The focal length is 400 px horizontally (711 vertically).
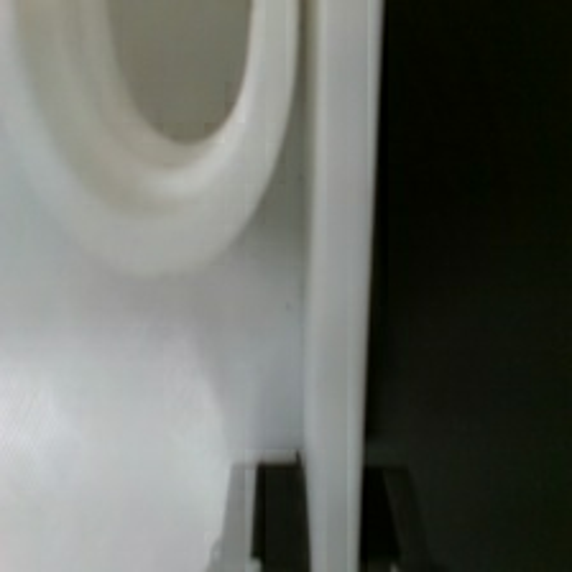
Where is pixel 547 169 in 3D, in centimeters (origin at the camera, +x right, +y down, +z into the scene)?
(5.1, -1.2, 8.0)

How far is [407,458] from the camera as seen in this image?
3.63 inches

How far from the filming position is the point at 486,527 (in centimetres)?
9.8

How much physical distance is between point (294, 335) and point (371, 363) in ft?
0.085

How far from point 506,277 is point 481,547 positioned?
40 millimetres

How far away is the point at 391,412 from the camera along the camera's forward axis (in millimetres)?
89

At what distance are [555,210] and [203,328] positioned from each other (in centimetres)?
7.0

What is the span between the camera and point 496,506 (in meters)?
0.097

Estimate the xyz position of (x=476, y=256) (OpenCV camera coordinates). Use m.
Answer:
(0.038, -0.003, 0.083)

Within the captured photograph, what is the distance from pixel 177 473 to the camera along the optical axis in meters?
0.071

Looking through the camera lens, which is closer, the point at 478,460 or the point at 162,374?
the point at 162,374

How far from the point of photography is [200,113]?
59 millimetres

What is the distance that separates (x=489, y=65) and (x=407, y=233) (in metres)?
0.022

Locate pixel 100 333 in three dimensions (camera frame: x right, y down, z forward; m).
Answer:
(-0.030, 0.005, 0.065)

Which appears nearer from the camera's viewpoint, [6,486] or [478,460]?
[6,486]

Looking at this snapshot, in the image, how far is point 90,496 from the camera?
2.80 inches

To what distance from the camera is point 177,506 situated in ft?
0.237

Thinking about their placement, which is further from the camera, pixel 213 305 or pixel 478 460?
pixel 478 460

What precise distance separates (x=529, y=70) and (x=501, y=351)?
1.30 inches

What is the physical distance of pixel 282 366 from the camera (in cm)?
6.8
